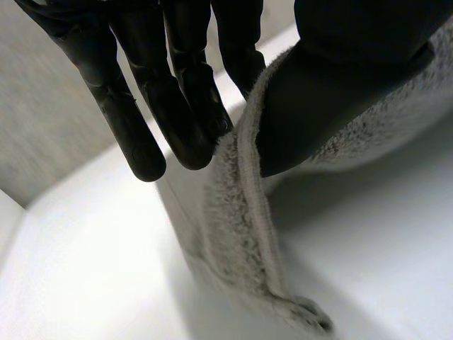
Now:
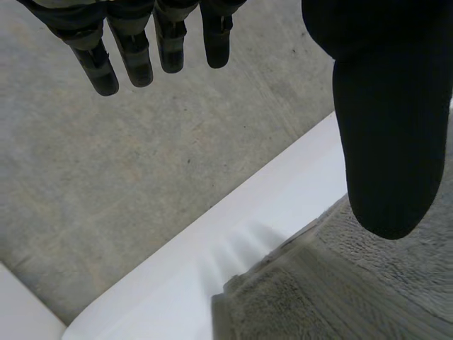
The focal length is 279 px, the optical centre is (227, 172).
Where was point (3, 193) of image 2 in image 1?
out of view
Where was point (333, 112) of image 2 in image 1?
hidden
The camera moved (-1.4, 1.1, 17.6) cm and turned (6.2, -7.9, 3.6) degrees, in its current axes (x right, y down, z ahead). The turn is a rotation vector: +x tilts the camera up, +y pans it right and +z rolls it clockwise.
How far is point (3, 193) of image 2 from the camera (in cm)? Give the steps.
Same point in image 1: out of view, so can't triangulate
Estimated depth ≈ 47.0 cm
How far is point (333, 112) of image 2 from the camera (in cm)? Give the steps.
Same point in image 1: hidden, so can't triangulate
Estimated depth ≈ 59.5 cm
